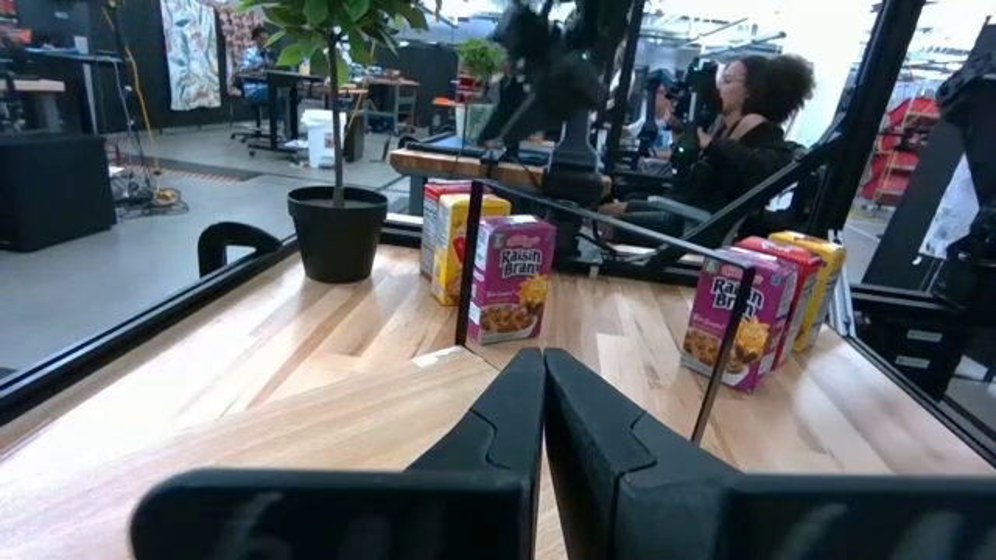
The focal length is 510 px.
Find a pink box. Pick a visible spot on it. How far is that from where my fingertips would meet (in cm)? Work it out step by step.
Where the fingertips would meet: at (548, 373), depth ≈ 11.0 cm
Pink box: at (514, 259), depth ≈ 50.0 cm
Forward = object depth - fingertip depth = 50.0 - 11.0 = 39.0 cm
Right of the fingertips ≈ 0.3 cm
Down from the fingertips ≈ -4.5 cm
Distance = sqrt(forward^2 + right^2 + down^2) = sqrt(39.0^2 + 0.3^2 + (-4.5)^2) = 39.3 cm
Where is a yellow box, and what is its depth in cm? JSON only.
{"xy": [455, 203], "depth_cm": 56.9}
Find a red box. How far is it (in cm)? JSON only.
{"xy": [806, 263], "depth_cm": 49.3}
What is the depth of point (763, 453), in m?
0.41
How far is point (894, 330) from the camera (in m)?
0.76
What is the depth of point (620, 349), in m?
0.55
